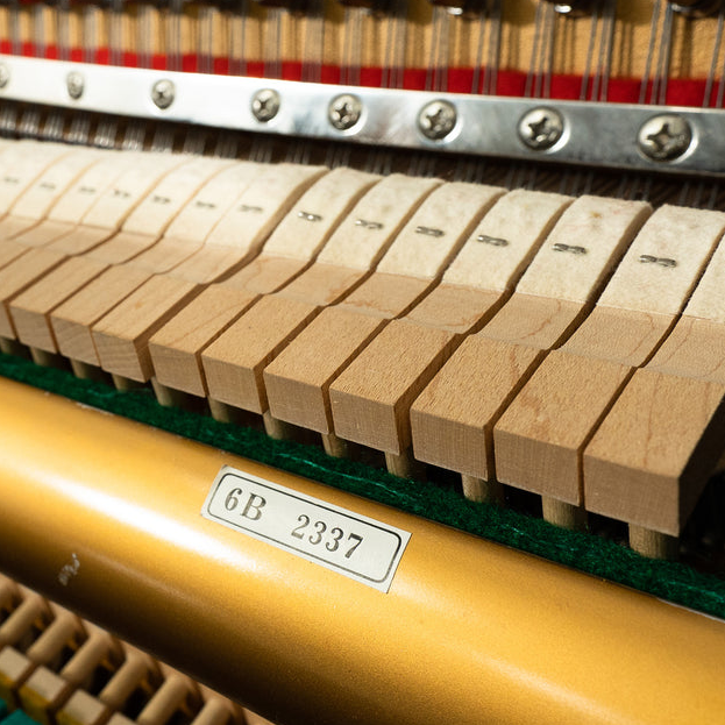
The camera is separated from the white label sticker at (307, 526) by 6 inches.
